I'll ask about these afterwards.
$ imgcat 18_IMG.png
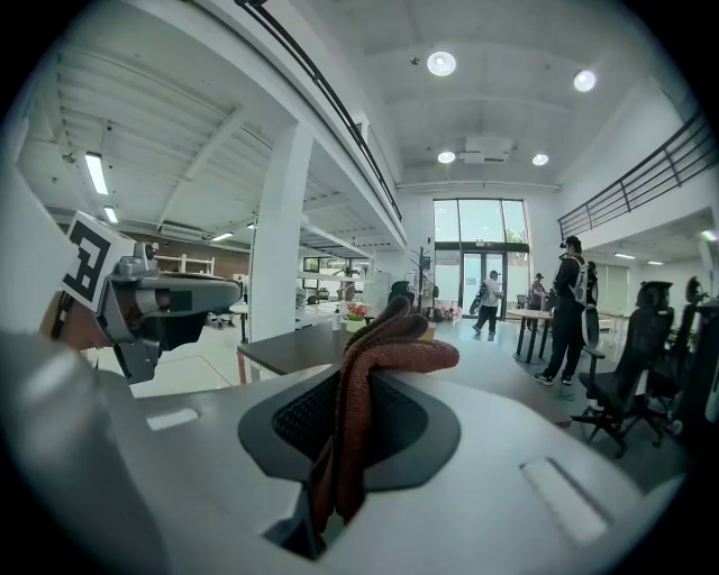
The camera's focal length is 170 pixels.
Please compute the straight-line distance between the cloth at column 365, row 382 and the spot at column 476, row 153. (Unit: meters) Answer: 6.13 m
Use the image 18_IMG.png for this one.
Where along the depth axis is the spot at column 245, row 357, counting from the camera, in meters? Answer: 0.63 m
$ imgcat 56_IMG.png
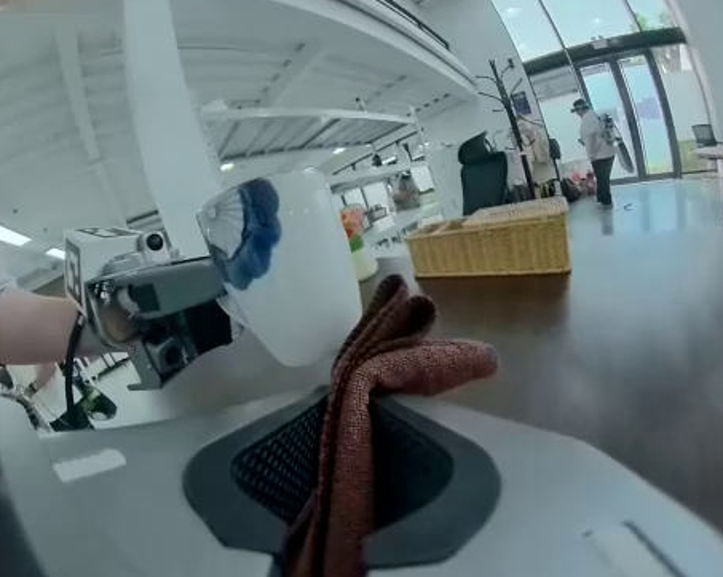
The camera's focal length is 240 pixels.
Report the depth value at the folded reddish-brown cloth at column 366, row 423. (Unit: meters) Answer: 0.09 m
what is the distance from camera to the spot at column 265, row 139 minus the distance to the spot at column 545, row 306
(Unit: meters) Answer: 1.06 m
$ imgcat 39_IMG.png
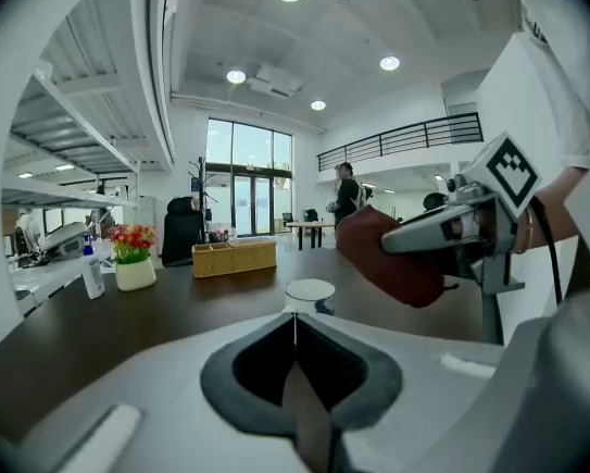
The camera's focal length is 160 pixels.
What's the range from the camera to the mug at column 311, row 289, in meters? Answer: 0.26 m
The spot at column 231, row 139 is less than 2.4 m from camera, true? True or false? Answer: false
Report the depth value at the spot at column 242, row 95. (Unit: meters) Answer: 4.16 m
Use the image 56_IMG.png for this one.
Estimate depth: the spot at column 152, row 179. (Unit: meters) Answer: 0.70 m
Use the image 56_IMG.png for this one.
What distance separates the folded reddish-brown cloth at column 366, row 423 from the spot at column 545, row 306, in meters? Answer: 0.31 m
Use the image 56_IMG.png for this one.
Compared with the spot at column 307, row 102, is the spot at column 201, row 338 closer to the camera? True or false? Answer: true
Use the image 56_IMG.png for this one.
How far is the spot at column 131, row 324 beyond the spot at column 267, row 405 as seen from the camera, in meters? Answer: 0.07 m
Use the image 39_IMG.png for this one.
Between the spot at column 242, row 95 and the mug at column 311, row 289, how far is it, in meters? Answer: 6.34 m
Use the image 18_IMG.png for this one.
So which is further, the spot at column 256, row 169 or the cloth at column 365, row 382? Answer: the spot at column 256, row 169
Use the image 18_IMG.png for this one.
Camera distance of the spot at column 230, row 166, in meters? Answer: 1.90 m
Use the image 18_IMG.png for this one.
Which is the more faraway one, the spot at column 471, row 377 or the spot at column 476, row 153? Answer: the spot at column 476, row 153
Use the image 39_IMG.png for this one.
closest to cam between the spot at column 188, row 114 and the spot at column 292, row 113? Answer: the spot at column 188, row 114
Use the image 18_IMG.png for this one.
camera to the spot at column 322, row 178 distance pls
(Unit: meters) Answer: 2.32 m
